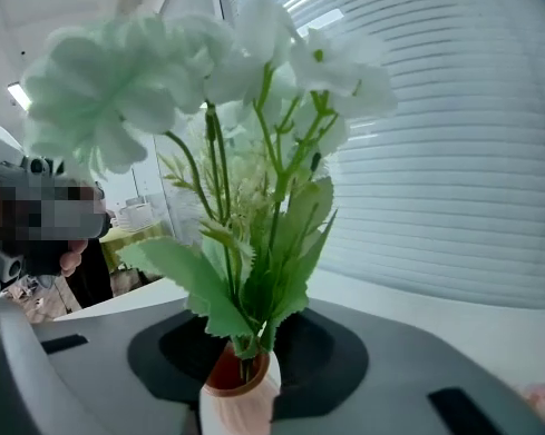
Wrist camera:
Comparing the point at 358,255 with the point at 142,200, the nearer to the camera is the point at 358,255.
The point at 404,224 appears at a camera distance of 10.3 inches.
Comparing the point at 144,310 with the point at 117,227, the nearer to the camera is the point at 144,310.
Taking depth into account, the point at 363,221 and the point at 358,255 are 2.9 inches apart.
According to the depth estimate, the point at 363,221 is 12.4 inches from the camera.
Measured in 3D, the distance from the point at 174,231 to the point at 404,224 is 60.2 inches.
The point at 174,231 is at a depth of 52.3 inches.
